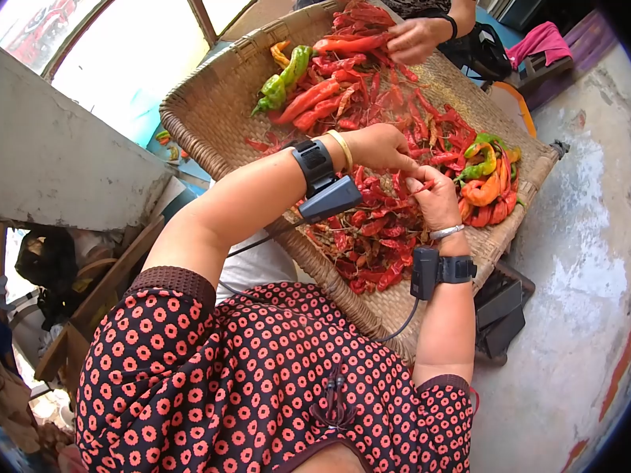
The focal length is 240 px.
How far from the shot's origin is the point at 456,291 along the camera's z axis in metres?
0.276

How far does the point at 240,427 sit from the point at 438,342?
263 millimetres

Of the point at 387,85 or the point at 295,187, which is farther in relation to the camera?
the point at 387,85

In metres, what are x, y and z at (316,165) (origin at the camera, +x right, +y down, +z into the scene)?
(0.001, -0.076, 0.254)

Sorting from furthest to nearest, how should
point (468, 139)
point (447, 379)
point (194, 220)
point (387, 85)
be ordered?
1. point (387, 85)
2. point (468, 139)
3. point (447, 379)
4. point (194, 220)

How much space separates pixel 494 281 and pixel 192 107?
2.365 feet

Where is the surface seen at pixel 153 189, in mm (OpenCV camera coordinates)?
(-532, -153, 664)

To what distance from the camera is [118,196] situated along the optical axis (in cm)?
50.8

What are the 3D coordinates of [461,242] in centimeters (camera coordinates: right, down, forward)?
(19.3, 0.9, 27.8)

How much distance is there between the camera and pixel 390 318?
15.13 inches

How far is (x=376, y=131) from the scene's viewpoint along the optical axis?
0.274 meters

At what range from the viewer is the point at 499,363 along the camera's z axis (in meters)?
0.456

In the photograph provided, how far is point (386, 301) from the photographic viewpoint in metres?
0.404

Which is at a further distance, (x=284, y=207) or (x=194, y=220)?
(x=284, y=207)

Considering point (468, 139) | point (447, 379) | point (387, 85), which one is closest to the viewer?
point (447, 379)

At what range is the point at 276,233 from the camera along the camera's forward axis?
12.38 inches

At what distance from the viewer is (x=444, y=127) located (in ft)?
1.388

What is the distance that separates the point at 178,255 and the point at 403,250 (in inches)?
12.91

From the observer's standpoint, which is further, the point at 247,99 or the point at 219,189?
the point at 247,99

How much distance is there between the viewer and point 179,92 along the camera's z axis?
0.267 metres

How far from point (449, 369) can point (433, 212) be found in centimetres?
21.6

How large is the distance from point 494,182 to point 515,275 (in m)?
0.298

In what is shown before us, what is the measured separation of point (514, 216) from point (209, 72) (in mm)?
586
